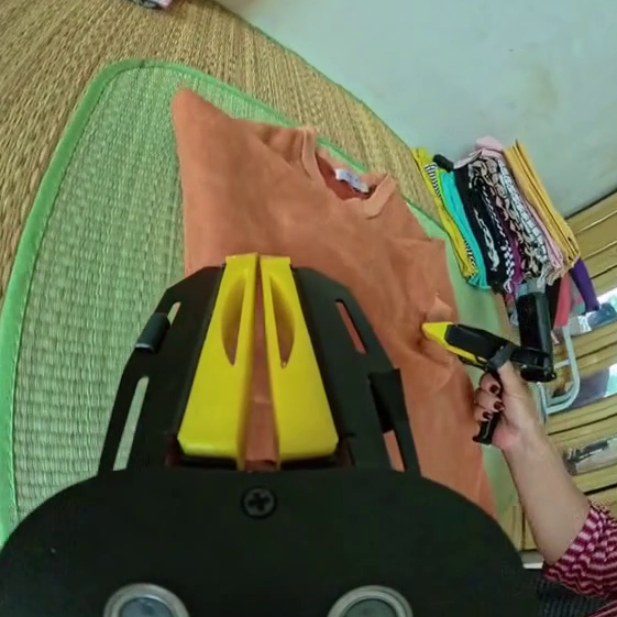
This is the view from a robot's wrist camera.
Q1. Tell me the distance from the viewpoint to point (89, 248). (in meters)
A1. 0.19 meters

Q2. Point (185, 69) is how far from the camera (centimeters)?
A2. 31 centimeters

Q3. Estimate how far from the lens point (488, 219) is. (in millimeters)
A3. 862 millimeters

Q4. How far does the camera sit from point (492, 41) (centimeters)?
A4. 58 centimeters

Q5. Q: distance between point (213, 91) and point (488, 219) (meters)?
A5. 0.87 meters

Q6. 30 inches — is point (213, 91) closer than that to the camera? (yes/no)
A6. yes

